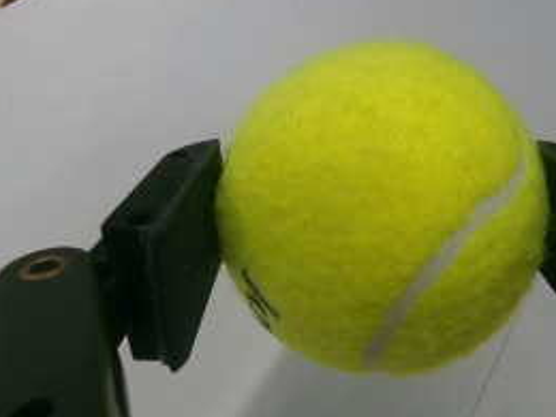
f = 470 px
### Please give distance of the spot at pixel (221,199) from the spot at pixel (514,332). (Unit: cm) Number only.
14.1

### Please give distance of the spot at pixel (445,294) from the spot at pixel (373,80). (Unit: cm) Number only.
4.2

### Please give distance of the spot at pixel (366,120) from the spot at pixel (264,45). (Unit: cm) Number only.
19.6

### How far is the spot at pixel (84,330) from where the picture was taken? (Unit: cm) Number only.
6.5

